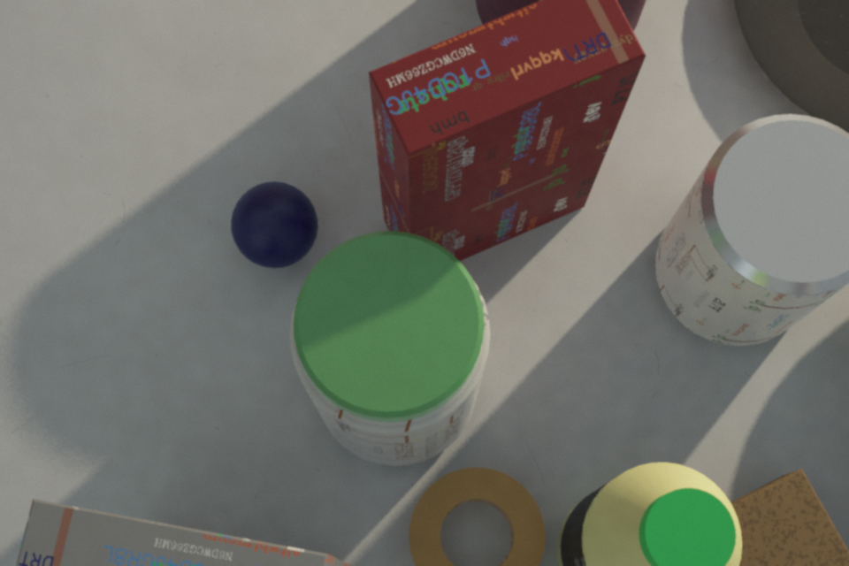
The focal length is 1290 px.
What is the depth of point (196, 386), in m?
0.59
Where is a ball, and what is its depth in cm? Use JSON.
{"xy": [274, 225], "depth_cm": 57.1}
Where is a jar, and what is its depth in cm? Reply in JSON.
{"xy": [391, 346], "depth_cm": 45.3}
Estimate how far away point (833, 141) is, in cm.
50.5
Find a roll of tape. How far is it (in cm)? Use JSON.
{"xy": [477, 491], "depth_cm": 56.3}
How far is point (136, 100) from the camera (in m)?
0.63
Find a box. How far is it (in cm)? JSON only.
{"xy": [502, 122], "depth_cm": 44.3}
